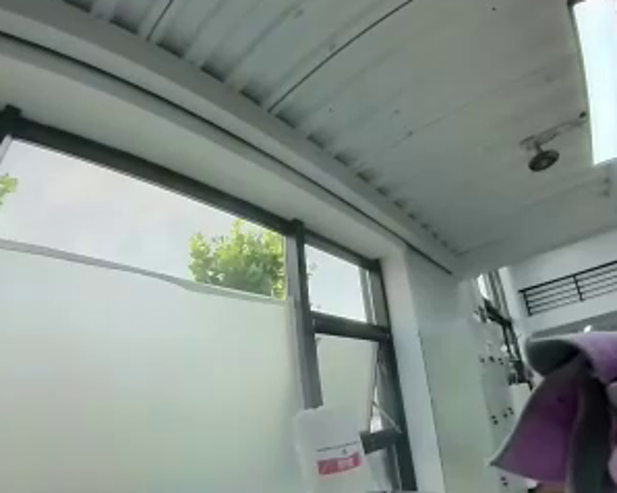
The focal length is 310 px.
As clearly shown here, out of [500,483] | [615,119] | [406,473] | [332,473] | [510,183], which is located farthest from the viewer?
[510,183]

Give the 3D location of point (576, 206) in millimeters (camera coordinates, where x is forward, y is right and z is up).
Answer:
(2531, 2650, 584)

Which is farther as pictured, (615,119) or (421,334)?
(421,334)

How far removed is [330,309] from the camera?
2.270 metres

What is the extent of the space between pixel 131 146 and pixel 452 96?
1.722 metres

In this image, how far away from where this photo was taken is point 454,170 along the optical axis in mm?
2266

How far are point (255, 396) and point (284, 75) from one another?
65.84 inches

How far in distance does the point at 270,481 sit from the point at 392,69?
7.370 feet

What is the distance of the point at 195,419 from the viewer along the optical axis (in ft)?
4.174

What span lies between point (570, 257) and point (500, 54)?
6244 millimetres

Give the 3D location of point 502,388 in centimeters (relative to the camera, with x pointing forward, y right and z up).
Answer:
(205.8, 158.7, -112.4)

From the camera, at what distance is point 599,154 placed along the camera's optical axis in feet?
4.693

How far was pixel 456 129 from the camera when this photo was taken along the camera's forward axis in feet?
6.326

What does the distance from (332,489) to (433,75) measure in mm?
2077

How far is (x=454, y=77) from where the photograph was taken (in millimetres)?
1616

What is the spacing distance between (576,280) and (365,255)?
5.763 metres

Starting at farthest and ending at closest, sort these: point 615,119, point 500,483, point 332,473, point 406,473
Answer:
point 406,473, point 500,483, point 615,119, point 332,473

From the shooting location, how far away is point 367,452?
1861mm

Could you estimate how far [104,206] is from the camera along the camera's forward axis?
4.844 ft

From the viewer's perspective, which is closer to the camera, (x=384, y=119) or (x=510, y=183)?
(x=384, y=119)

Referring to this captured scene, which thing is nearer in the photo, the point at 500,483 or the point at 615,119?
the point at 615,119

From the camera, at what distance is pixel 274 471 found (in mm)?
1365

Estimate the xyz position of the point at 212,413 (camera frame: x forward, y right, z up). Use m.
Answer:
(1.338, -0.485, -0.750)
